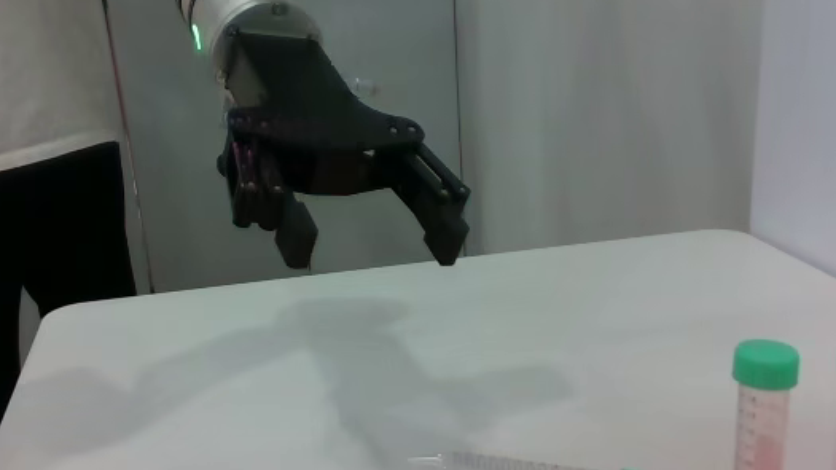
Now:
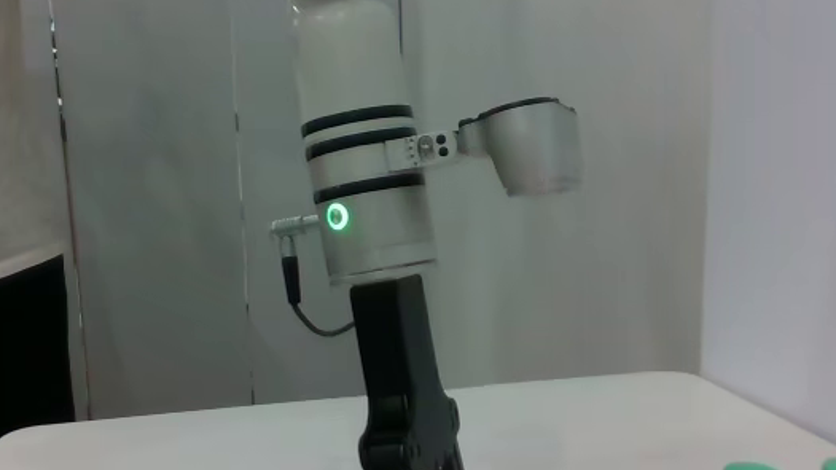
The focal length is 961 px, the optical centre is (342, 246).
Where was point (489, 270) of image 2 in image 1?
[539, 129]
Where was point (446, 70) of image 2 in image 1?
out of view
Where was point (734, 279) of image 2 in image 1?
[787, 135]
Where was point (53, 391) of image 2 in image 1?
[108, 262]
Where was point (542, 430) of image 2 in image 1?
[578, 297]
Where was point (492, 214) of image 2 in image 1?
[542, 70]
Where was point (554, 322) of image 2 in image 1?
[605, 181]
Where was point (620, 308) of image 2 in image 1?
[672, 165]
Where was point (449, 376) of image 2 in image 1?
[501, 237]
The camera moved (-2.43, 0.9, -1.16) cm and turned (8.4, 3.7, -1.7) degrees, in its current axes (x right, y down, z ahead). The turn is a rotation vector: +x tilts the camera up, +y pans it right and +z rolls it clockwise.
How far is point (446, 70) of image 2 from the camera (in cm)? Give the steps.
Same point in image 1: out of view, so can't triangulate
Depth: about 163.6 cm
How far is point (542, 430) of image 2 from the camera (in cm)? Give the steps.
Same point in image 1: (578, 297)
Lens distortion: small
Corrected for the turn = (578, 297) rotated by (-8.4, -3.7, 1.7) degrees = (513, 445)
Shift in x = 513 - 542 = -29 px
Pixels from centre = 513 - 342 = 171 px
Depth = (focal length * move right - pixels from centre * move ahead) / shift = (961 * (-2.43) - 171 * (-1.16)) / (-29) = (-2335.23 - (-198.36)) / (-29) = -2136.87 / (-29) = 73.7 cm
